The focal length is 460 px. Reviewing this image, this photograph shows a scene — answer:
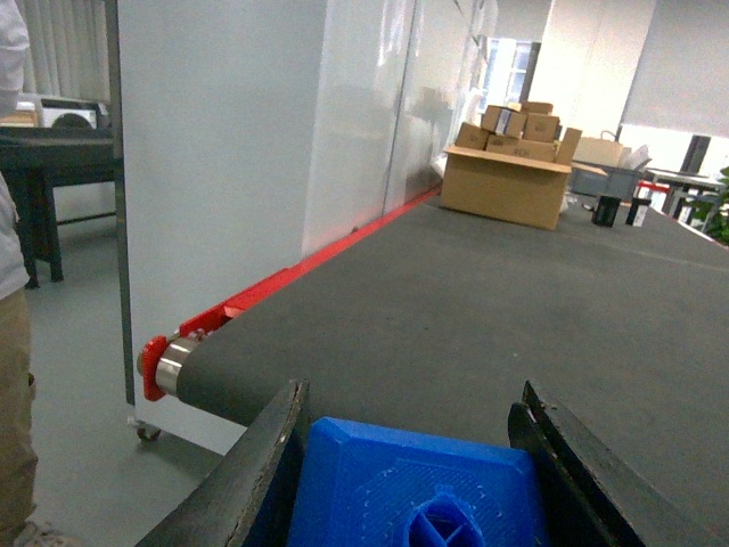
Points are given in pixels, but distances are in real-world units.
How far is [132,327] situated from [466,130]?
1.389 metres

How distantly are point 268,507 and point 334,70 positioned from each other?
105.4 cm

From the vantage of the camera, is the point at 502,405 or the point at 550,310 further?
the point at 550,310

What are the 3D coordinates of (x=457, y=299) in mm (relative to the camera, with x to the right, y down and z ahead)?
(177, 33, 942)

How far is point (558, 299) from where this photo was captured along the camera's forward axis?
1027 mm

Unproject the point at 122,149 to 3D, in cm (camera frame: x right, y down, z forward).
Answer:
(-65.1, -35.0, 119.2)

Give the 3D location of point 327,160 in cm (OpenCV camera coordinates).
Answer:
(-10.3, -28.7, 106.5)

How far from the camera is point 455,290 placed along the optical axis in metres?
0.991

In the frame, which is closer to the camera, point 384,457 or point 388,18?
point 384,457

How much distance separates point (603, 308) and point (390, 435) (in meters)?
1.067

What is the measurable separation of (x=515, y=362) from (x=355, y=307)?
0.963 ft

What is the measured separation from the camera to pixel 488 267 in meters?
1.181

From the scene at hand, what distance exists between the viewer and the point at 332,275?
3.181 ft

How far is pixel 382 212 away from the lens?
1.599 m

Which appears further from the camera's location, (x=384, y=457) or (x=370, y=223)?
(x=370, y=223)

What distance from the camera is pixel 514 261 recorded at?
1.277 metres

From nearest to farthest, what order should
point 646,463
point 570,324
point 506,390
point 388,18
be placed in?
point 646,463, point 506,390, point 570,324, point 388,18

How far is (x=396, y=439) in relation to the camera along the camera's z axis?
76 mm

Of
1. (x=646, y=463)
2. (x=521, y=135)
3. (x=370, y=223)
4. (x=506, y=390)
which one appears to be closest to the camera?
(x=646, y=463)

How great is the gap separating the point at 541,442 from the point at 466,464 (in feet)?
0.053

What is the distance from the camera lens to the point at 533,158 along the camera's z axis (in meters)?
1.727

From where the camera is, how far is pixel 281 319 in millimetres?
754

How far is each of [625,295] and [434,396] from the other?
762 millimetres
